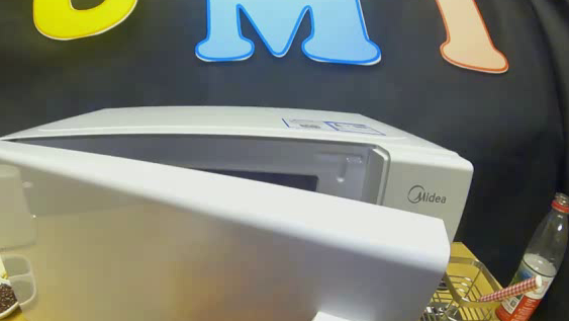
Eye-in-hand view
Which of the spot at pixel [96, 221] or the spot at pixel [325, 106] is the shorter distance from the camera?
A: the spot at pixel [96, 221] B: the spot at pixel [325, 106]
A
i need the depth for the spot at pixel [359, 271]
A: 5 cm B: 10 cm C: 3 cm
B
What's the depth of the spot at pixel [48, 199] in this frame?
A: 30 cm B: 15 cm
B
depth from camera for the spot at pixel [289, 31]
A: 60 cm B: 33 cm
A
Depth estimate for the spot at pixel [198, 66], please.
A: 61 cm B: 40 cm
A
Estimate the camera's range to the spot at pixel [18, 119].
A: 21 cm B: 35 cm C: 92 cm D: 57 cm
D
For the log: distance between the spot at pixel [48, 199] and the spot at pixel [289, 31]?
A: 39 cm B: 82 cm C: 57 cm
C
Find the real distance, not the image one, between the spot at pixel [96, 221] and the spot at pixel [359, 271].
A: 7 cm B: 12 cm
B
